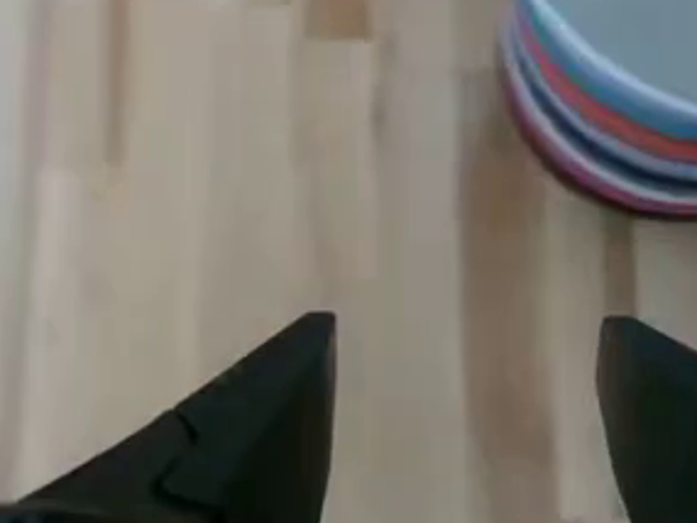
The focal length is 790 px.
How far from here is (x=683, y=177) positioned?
0.859ft

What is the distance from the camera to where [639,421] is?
3.51 inches

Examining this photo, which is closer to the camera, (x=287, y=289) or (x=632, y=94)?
(x=632, y=94)

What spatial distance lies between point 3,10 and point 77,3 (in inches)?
1.64

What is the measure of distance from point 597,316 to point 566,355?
25mm

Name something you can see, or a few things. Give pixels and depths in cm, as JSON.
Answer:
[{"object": "table", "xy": [463, 345], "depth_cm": 39.2}]

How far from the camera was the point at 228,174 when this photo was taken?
0.420 m

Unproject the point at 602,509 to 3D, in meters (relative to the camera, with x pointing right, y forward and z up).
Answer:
(0.121, 0.372, -0.117)

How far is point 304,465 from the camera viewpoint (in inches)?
3.54

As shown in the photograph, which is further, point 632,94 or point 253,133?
point 253,133

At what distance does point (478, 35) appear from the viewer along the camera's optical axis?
0.418 meters

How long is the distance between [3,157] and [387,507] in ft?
0.890

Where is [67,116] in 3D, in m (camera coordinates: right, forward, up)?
(-0.151, 0.435, 0.079)

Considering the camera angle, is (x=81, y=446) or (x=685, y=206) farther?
(x=81, y=446)

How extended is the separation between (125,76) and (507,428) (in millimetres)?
274

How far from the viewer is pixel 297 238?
410 mm

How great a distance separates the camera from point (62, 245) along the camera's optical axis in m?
0.423

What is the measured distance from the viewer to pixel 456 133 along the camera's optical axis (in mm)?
411
